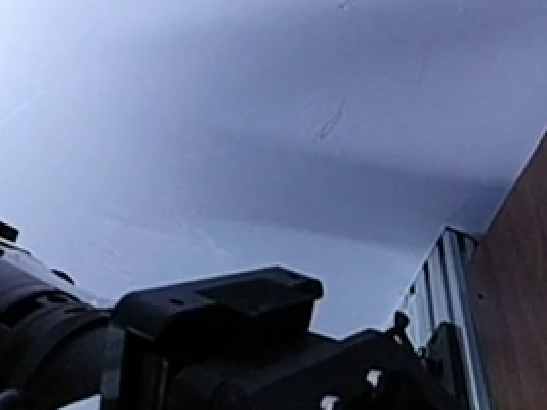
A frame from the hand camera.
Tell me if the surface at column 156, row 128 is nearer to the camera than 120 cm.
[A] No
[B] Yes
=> B
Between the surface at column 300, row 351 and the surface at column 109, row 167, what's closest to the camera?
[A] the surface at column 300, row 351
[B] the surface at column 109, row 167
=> A
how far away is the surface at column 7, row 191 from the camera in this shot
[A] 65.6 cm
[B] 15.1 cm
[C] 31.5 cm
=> A
